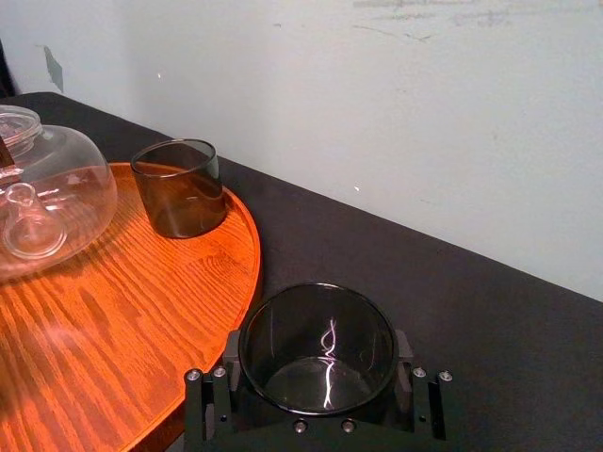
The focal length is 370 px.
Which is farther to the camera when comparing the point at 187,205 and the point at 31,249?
the point at 187,205

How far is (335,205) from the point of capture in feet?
1.246

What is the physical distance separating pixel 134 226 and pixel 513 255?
333 mm

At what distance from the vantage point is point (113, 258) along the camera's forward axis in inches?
12.17

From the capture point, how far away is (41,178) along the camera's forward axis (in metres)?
0.267

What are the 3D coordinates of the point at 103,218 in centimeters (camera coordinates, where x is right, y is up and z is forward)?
(-17.2, 1.1, 31.6)

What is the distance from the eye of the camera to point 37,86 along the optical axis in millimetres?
830

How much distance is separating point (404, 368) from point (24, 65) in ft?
3.366

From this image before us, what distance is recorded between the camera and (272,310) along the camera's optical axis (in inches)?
7.39

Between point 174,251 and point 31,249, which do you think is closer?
point 31,249

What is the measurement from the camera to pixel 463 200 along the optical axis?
12.04 inches

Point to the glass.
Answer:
[317,349]

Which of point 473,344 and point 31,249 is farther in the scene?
point 31,249

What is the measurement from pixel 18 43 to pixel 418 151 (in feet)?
2.981

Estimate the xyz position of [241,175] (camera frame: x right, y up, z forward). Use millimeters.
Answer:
(-74, 67, 445)

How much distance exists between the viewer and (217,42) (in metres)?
0.400

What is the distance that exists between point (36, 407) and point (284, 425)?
16.7 cm

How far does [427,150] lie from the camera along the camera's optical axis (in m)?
0.306
